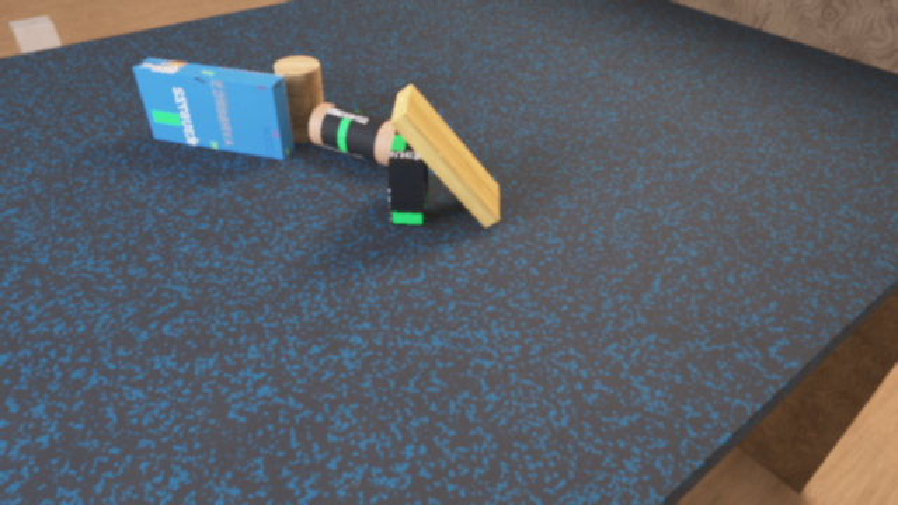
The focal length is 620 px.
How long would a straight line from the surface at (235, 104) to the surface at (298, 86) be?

71 mm.

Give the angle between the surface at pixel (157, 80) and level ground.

90°.

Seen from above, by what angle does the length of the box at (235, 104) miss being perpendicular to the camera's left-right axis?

77°.

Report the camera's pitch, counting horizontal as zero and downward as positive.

39°.

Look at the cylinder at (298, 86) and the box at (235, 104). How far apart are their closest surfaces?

11 mm.

